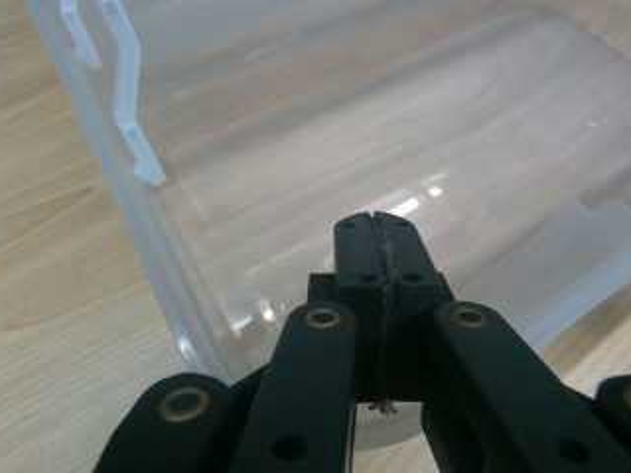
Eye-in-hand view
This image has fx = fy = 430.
**Question:** I need to know: is the point at (73, 414) nearer the camera than the point at (574, 83) is? True or false?
**Answer:** true

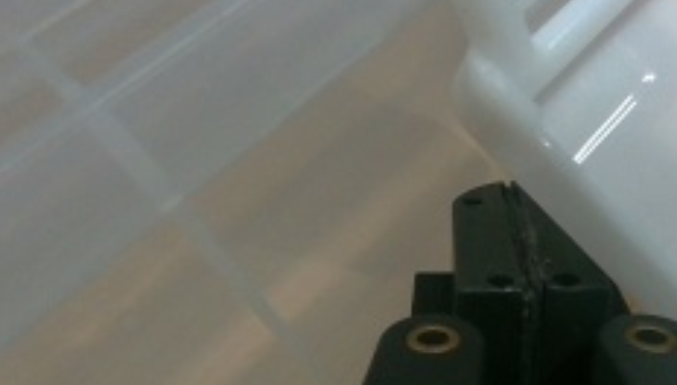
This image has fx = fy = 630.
**Question:** I need to know: is the point at (267, 141) nearer the camera than the point at (439, 304) is? True or false?
**Answer:** false

